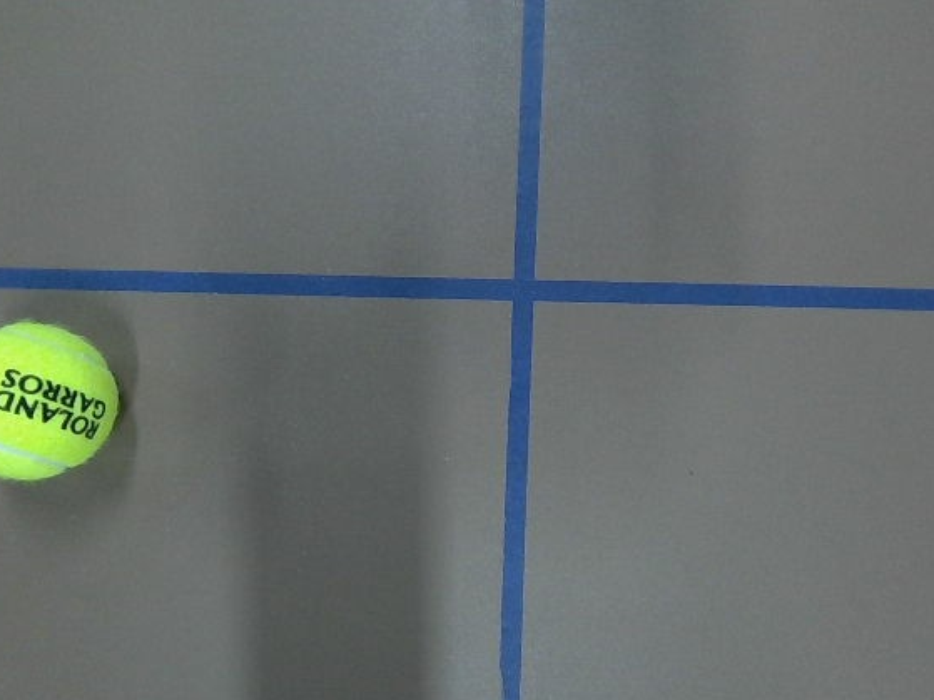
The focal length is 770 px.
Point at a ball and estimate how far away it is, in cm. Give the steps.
Pixel: (34, 390)
Opposite edges: (34, 323), (34, 480)
Span in the image = 480 - 323 = 157 px
Real span ≈ 6.8 cm
Distance = focal length * real span / span in the image = 770 * 6.8 / 157 = 33.4 cm
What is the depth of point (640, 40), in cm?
36.5
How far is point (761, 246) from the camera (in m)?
0.364
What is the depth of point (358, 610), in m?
0.372
